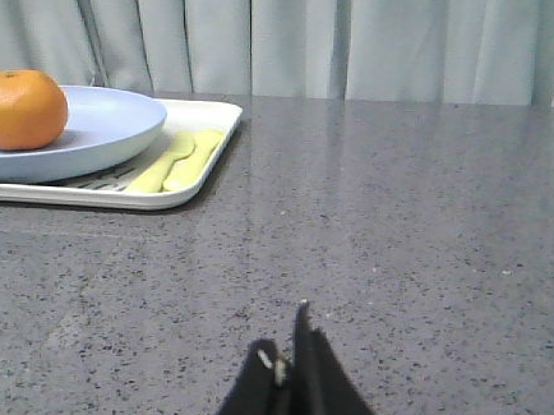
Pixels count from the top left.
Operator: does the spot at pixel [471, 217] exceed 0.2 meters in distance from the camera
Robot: Yes.
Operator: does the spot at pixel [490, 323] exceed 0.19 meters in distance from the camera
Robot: Yes.
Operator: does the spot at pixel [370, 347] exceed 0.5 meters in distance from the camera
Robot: No.
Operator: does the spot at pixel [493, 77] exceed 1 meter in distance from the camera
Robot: No.
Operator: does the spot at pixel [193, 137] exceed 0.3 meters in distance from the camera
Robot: Yes.
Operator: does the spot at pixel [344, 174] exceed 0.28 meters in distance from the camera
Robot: Yes.
